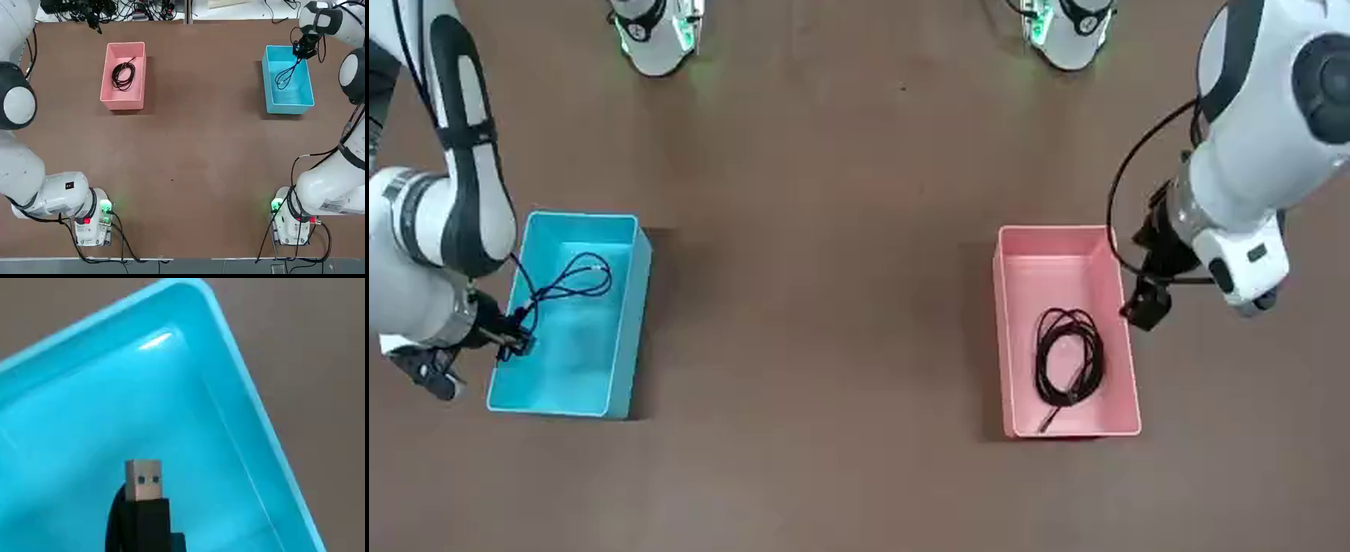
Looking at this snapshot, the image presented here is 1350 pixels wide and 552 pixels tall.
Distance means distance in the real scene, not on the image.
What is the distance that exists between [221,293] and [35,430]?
0.546ft

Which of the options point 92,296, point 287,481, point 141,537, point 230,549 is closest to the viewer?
point 141,537

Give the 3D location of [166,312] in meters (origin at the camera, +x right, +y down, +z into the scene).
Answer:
(-0.010, -0.061, 0.212)

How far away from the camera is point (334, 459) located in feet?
0.909

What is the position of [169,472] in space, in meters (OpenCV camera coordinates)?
(-0.010, 0.044, 0.270)

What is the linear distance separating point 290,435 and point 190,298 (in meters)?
0.146

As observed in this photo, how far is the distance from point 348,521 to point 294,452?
0.251 feet

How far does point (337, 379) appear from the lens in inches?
10.51

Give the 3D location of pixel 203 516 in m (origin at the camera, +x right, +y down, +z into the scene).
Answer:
(0.017, 0.080, 0.277)

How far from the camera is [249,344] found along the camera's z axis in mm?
259

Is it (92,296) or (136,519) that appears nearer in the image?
(136,519)

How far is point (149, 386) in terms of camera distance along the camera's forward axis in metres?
0.259

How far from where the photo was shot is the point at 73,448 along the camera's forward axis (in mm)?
263

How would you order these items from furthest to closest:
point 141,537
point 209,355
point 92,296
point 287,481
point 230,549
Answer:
point 230,549 → point 92,296 → point 209,355 → point 287,481 → point 141,537

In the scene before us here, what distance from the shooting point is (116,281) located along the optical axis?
246 millimetres

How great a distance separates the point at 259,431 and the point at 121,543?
0.086 m

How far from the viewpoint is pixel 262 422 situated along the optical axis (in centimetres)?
16.2

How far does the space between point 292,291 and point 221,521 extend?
181 mm

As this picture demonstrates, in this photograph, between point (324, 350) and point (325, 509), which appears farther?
point (325, 509)

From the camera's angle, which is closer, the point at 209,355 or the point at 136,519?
the point at 136,519

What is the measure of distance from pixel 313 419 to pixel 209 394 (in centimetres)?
8.3

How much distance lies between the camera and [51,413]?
0.845ft

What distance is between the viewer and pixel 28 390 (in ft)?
0.814
